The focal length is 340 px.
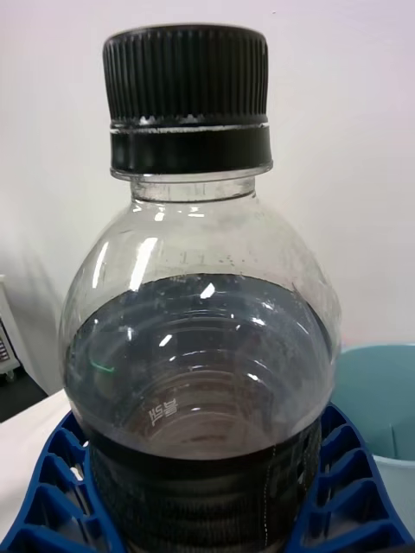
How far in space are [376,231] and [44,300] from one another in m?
1.33

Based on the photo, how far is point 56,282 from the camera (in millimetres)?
1198

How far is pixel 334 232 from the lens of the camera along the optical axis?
388 mm

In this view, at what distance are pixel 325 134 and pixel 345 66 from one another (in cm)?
6.2

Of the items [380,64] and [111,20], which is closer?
[380,64]

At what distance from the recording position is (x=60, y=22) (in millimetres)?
633

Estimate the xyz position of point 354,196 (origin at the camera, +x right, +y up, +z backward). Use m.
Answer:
(0.159, 0.087, -0.357)

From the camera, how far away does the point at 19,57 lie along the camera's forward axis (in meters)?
0.79

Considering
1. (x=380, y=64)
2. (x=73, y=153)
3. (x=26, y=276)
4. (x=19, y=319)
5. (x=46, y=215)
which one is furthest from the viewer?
(x=19, y=319)

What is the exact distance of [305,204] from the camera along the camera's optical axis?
1.319ft

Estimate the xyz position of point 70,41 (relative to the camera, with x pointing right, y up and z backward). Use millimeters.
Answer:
(-252, 449, -634)

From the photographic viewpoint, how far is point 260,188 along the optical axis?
440 millimetres

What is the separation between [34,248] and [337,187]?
1148mm

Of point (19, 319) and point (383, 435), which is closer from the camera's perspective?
point (383, 435)

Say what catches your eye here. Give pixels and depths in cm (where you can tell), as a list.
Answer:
- PET bottle [194, 372]
- light blue bin [381, 414]: 35.8 cm

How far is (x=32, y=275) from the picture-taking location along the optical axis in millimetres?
1360

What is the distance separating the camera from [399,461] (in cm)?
22.9

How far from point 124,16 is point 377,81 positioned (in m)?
0.41
